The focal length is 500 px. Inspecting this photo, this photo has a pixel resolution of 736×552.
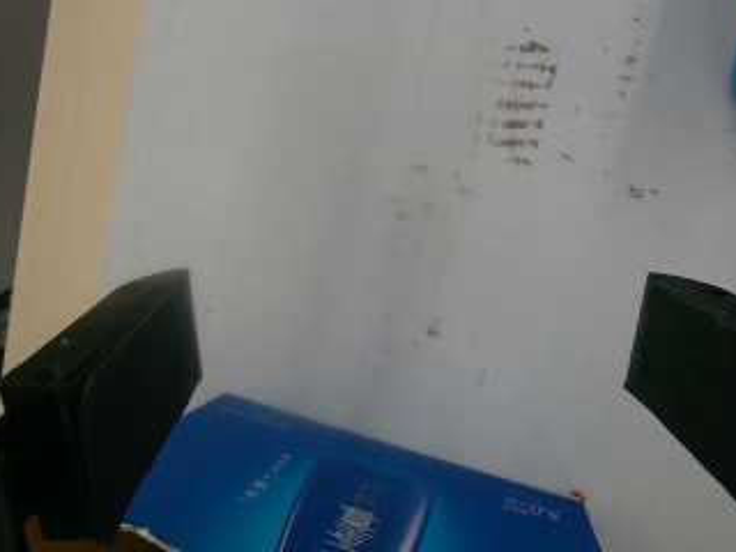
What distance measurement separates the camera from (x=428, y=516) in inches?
9.94

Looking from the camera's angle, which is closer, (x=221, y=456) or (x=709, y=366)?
(x=709, y=366)

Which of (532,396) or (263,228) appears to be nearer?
(532,396)

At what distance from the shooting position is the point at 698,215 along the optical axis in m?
0.284

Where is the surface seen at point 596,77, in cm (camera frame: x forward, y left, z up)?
(28.9, -13.3, 11.5)

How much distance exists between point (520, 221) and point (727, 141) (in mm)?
119

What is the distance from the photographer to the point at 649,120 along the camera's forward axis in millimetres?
285

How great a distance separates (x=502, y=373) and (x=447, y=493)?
0.260 ft

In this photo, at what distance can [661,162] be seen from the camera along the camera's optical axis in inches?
11.25

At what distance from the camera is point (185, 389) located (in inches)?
3.69

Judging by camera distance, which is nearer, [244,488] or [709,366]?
[709,366]

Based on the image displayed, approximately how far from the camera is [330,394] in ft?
1.098

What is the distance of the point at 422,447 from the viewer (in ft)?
1.065

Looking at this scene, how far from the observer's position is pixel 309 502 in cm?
24.0

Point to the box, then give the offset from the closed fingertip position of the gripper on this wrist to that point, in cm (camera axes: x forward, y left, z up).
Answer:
[359, 493], offset (14.4, 1.3, -10.5)

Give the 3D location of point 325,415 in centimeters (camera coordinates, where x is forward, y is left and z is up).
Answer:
(33.6, 2.9, -9.4)

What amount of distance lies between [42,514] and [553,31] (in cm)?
32.4

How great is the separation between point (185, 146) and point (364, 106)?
0.419 ft
